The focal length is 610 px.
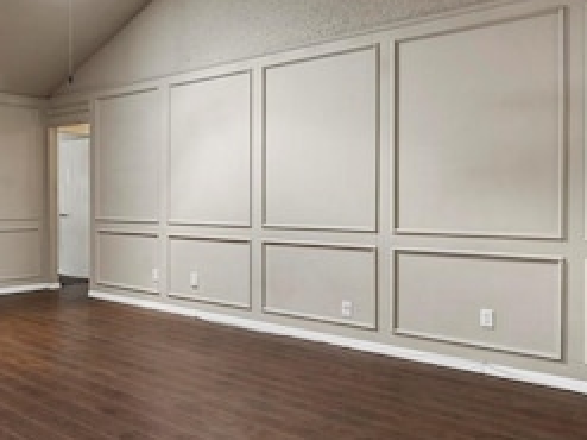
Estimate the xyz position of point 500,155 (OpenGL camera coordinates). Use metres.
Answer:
(1.18, 0.41, -4.30)

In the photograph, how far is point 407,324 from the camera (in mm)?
4644

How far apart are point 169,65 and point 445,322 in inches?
128

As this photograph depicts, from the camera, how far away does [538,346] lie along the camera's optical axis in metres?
4.25

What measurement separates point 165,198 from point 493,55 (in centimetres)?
298

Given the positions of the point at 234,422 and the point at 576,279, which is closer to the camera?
the point at 234,422

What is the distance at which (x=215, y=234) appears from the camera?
18.1 ft

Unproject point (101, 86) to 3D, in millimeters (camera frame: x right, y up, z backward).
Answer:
(-2085, 1447, -6246)

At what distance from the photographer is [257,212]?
5.24m

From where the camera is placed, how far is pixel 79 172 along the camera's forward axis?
8336 mm

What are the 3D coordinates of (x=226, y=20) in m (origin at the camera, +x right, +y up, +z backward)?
(-0.62, 1.76, -5.34)

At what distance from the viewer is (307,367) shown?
4195mm

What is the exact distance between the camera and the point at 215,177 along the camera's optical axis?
18.0 ft

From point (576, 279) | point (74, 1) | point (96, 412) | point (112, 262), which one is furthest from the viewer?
point (112, 262)

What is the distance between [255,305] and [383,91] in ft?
6.52

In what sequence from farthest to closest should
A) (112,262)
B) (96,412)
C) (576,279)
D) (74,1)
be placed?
(112,262), (74,1), (576,279), (96,412)

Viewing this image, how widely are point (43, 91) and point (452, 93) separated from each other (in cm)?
454

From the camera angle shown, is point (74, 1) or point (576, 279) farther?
point (74, 1)

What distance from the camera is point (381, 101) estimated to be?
4669mm

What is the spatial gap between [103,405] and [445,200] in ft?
8.59

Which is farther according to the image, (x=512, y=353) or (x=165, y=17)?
(x=165, y=17)

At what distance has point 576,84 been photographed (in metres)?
4.09

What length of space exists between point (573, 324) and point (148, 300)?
3.53 m
